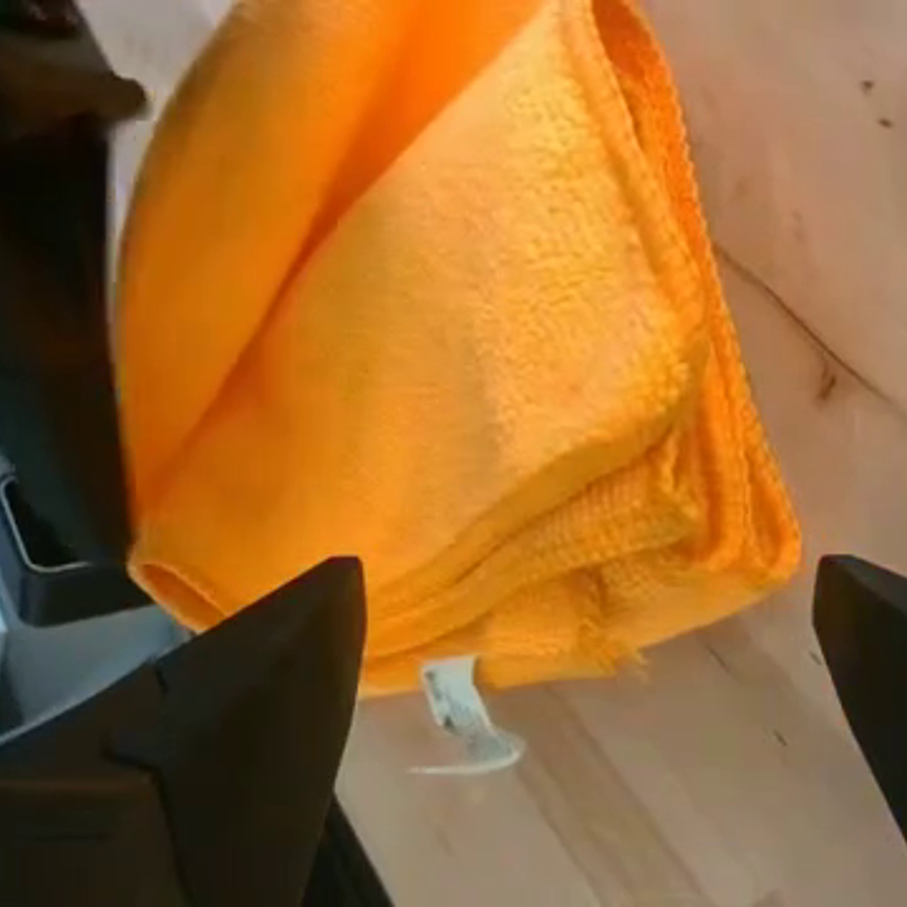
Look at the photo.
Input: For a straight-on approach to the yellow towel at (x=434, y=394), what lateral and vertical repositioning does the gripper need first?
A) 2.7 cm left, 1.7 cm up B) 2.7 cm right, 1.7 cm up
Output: A)
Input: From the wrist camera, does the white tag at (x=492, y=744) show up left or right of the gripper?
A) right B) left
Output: B)
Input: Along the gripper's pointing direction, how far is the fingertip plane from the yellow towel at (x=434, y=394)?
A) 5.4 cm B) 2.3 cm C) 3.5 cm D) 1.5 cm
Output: C)
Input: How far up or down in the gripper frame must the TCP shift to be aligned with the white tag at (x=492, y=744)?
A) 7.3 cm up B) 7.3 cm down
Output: B)
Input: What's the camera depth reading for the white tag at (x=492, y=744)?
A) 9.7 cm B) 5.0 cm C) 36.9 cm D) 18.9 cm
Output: D)
